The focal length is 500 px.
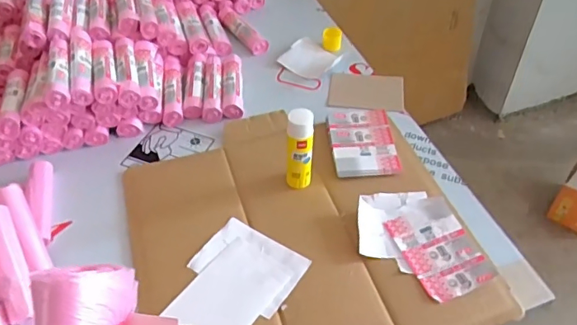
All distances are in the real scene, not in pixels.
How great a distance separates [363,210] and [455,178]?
0.451 feet

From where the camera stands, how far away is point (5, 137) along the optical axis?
609mm

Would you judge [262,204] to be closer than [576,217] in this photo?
Yes

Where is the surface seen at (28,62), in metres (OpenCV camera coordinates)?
(-0.358, -0.138, 0.682)

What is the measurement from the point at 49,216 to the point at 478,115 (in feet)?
3.785

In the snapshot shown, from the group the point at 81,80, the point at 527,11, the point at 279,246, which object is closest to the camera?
the point at 279,246

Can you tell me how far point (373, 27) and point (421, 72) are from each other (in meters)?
0.225

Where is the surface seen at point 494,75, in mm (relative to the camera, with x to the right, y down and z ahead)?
(548, -232, 1321)

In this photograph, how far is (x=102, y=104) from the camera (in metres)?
0.622

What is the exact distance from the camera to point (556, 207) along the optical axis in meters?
1.090

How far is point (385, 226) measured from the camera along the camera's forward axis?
0.559 m

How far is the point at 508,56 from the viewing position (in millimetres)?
1255

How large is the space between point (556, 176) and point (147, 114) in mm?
1059

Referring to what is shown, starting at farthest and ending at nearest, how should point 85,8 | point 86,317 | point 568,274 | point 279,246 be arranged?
point 568,274 > point 85,8 > point 279,246 > point 86,317

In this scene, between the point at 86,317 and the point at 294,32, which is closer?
the point at 86,317

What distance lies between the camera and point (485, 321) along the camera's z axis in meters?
0.485

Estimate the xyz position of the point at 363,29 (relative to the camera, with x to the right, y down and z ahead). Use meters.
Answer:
(0.157, -0.280, 1.042)

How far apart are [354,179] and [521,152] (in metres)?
0.900

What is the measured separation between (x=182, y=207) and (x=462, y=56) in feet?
3.035

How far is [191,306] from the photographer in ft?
1.622

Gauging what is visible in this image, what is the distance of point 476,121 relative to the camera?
1.355m

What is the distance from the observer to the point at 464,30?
1.199 meters

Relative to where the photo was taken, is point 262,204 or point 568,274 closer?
point 262,204
